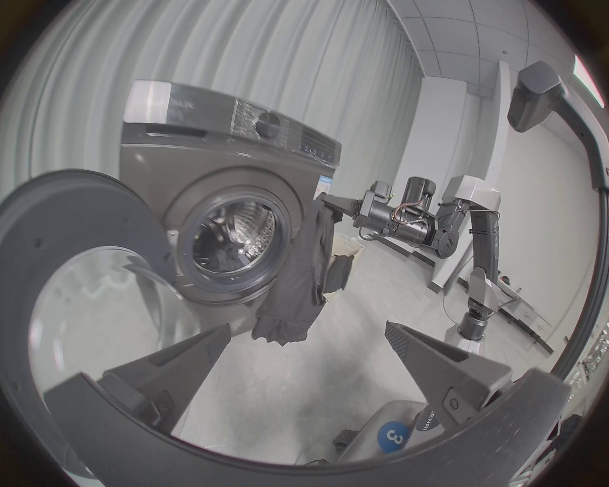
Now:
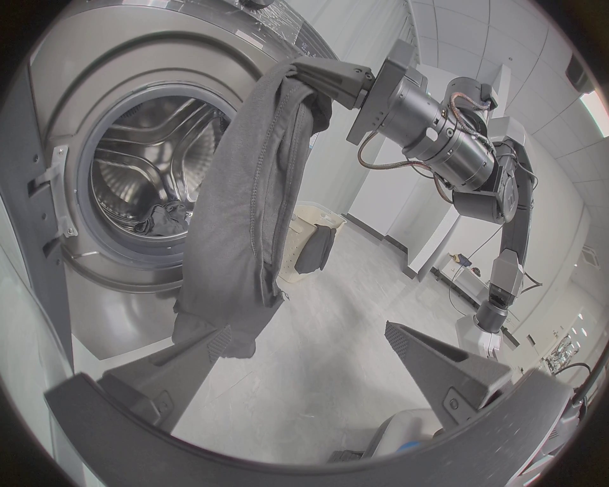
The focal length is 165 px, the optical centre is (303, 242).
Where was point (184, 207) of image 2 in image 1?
[236, 248]
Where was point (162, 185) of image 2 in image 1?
[220, 232]
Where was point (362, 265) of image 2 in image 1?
[385, 283]
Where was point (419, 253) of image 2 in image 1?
[443, 267]
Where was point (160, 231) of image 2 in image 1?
[225, 268]
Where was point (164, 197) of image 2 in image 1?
[221, 240]
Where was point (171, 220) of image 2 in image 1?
[231, 260]
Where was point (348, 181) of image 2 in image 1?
hidden
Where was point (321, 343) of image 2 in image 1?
[341, 349]
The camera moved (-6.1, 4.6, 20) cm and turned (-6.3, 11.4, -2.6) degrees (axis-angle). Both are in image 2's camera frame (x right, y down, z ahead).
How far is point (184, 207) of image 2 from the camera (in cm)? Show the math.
In image 1: (236, 248)
Lens distortion: too large to triangulate
Depth: about 46.0 cm
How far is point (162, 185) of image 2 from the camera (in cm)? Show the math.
In image 1: (220, 232)
Lens distortion: too large to triangulate
Depth: about 40.1 cm
